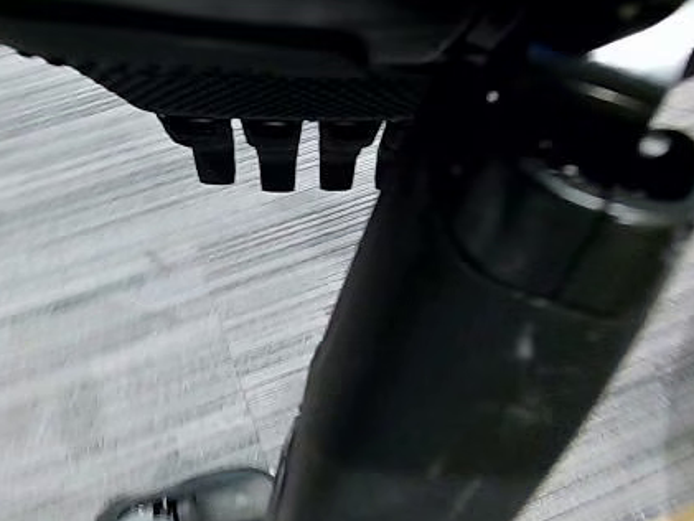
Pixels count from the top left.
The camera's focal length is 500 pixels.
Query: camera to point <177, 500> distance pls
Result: 53.3cm from the camera.
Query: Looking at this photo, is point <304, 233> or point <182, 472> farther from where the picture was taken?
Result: Point <304, 233> is further away.
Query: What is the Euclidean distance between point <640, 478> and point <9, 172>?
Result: About 85.6cm.
